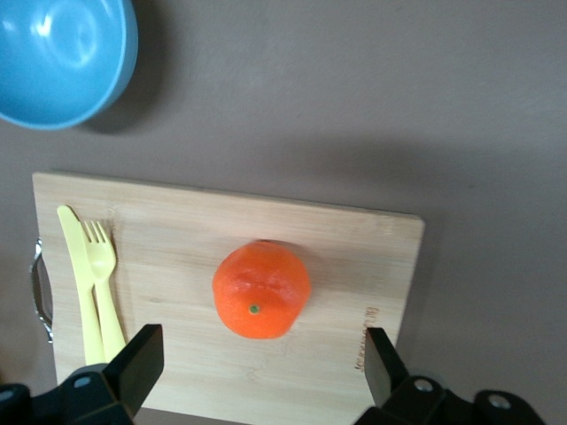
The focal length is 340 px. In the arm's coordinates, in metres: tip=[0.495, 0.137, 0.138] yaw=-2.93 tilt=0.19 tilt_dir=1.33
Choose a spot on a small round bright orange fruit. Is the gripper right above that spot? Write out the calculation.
Small round bright orange fruit: pixel (262, 289)
Spot straight below the gripper: (281, 271)
Offset right in the picture ≈ -0.013 m
Offset up in the picture ≈ -0.011 m
Picture right, in the arm's axes = (cos(yaw), sin(yaw)) = (cos(-2.93), sin(-2.93)) = (-0.978, -0.210)
Picture up, in the arm's axes = (-sin(yaw), cos(yaw)) = (0.210, -0.978)
Move = offset right × picture right + offset up × picture up = -0.013 × (-0.978, -0.210) + (-0.011) × (0.210, -0.978) = (0.010, 0.013) m
New position = tip + move = (0.495, 0.137) + (0.010, 0.013) = (0.505, 0.150) m
Distance to move = √(0.010² + 0.013²) = 0.016 m
Lined up (within 0.02 m)? 0.016 < 0.02, so yes
